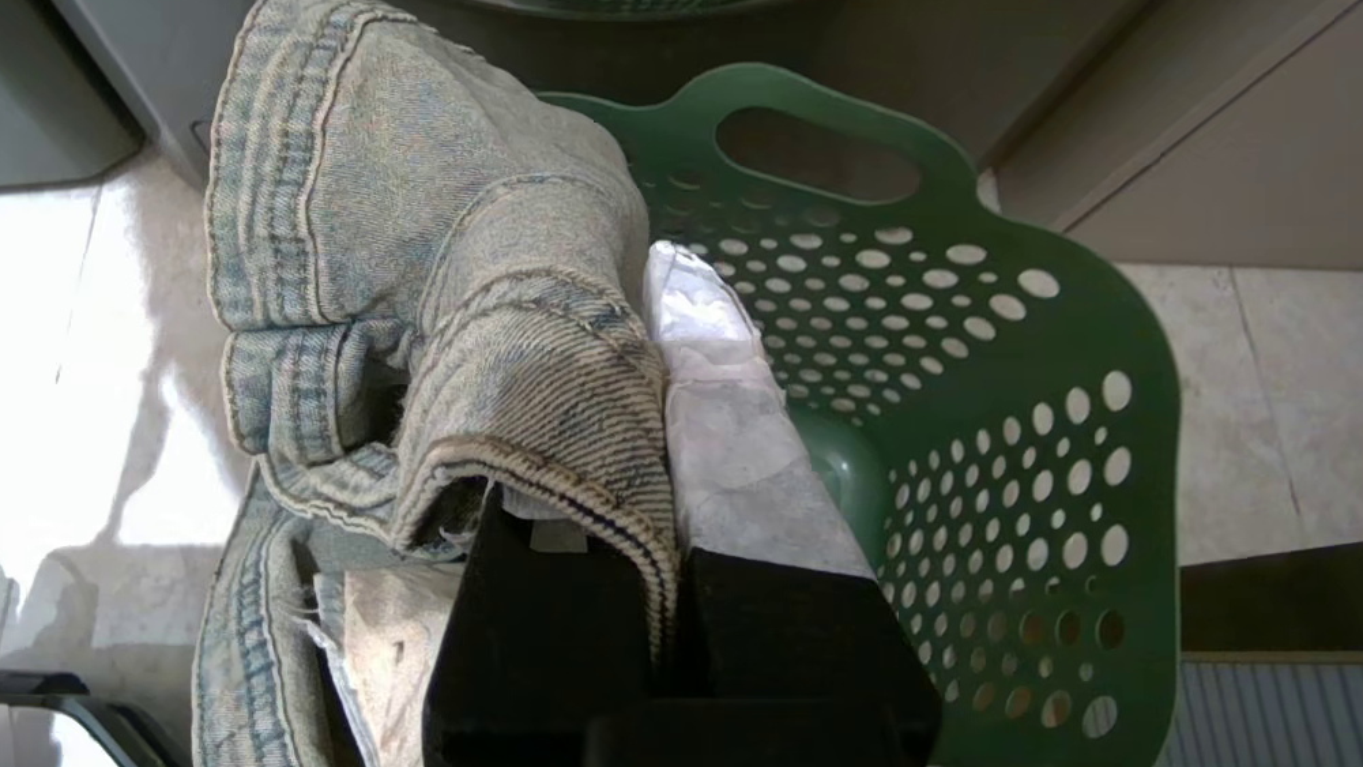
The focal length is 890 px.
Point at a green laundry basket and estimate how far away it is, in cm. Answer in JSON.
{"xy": [985, 388], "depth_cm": 53.2}
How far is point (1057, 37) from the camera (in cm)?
51.7
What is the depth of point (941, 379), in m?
0.561
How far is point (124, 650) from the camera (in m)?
0.624
